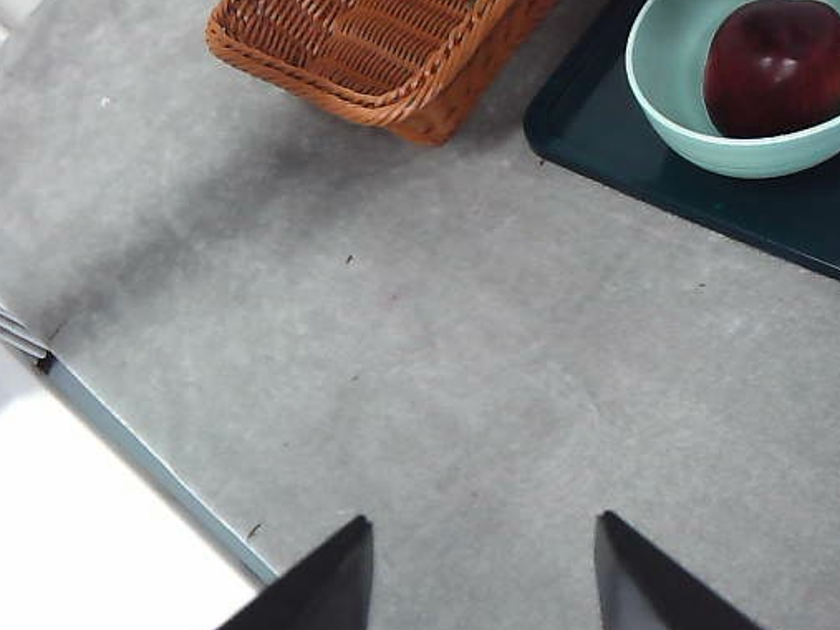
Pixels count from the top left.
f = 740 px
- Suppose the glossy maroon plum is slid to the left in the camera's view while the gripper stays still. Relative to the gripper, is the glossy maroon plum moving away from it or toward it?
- Toward it.
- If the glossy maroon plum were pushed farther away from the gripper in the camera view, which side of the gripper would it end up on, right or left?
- Right.
